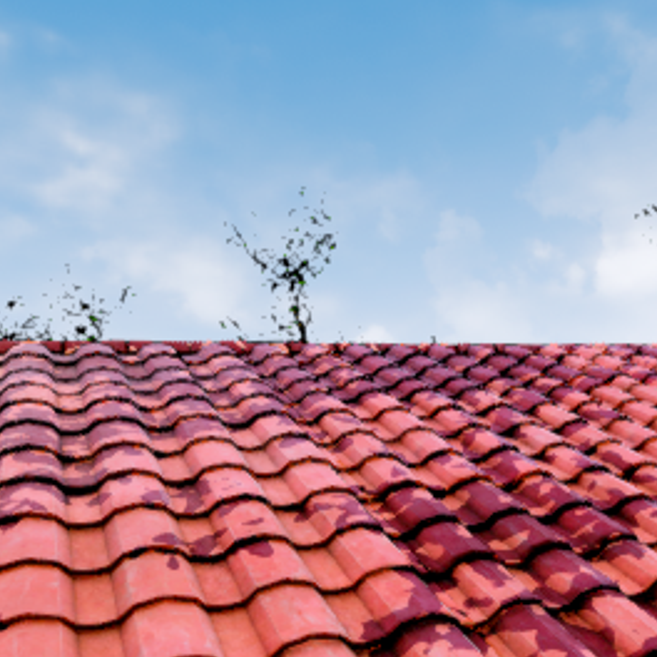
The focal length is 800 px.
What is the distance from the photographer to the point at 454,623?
12.0 ft

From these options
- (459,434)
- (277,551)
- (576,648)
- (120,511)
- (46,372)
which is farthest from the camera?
(46,372)

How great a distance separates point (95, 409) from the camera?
20.3 feet

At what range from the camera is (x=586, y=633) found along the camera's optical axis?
365cm

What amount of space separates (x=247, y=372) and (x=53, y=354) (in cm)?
186

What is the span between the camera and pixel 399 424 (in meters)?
6.27

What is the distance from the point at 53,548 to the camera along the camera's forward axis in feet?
13.6

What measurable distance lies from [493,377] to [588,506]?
9.63ft

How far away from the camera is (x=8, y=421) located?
19.0 ft

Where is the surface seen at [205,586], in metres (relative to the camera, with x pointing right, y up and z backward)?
(-0.59, -1.29, -3.99)

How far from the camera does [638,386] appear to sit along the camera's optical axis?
26.0 ft

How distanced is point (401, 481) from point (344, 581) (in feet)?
3.82

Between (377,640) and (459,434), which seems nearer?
(377,640)

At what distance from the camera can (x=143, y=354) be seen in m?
8.04

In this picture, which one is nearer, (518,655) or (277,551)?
(518,655)

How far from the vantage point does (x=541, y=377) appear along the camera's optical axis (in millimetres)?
7987

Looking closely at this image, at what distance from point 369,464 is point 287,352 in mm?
3359

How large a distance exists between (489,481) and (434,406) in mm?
1521

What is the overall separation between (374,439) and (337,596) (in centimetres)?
206

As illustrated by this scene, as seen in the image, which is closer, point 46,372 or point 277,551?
point 277,551

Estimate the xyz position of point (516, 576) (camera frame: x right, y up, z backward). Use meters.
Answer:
(1.04, -1.39, -4.19)

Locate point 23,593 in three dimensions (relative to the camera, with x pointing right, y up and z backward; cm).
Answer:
(-131, -120, -372)

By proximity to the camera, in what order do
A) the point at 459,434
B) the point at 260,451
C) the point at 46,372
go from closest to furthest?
the point at 260,451, the point at 459,434, the point at 46,372
